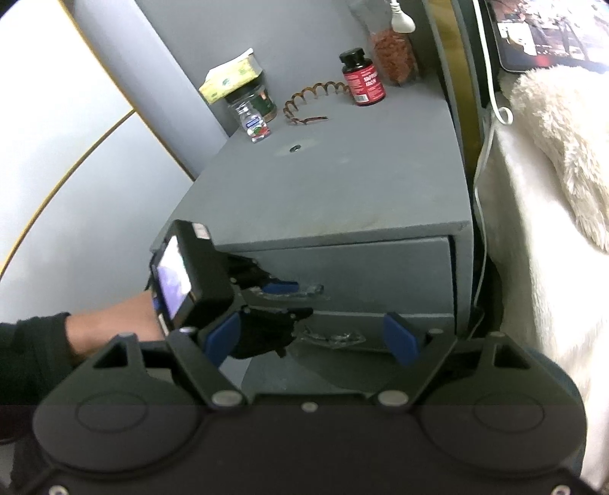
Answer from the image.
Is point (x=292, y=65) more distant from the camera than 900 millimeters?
no

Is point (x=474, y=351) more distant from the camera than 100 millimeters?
no

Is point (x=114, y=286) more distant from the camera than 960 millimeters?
no

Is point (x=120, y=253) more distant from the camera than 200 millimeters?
yes

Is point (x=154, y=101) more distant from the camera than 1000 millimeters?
no

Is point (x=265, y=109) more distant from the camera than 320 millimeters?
yes

